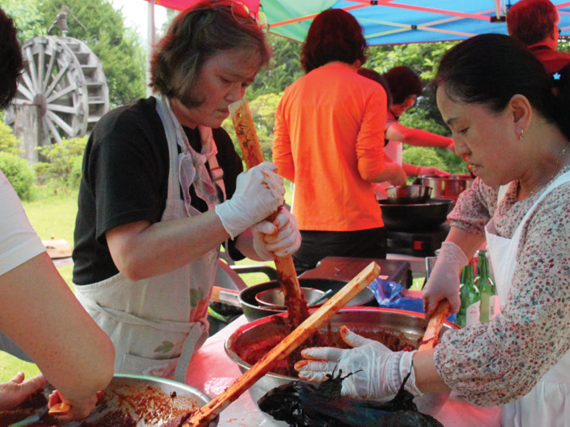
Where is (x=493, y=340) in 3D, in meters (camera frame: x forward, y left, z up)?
(1.35, -0.44, -0.27)

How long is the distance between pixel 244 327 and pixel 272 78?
17.6 metres

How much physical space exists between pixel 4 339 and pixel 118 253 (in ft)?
2.46

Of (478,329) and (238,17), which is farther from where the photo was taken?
(238,17)

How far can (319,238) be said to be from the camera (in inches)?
148

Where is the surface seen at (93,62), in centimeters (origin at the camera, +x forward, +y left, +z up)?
(1408, 449, 354)

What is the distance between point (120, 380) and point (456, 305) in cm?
111

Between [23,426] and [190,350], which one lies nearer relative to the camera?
[23,426]

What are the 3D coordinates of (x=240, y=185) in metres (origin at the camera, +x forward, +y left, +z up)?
(1.98, 0.14, 0.09)

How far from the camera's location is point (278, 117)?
3.87 meters

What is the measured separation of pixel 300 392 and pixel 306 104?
8.31ft

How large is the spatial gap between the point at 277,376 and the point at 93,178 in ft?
2.94

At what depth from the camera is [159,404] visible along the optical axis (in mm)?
1439

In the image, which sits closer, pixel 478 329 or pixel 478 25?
pixel 478 329

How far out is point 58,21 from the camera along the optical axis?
16.1 metres

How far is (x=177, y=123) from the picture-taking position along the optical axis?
2.05 meters

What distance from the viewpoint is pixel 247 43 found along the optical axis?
198cm

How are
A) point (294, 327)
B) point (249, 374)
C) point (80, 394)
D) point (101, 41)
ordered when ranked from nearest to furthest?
point (80, 394) < point (249, 374) < point (294, 327) < point (101, 41)

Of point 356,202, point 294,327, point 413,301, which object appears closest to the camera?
point 294,327

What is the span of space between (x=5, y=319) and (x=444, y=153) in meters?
15.6

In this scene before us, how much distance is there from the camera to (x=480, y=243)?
2.34 metres

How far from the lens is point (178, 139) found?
6.67 feet

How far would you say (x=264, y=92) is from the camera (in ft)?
61.2
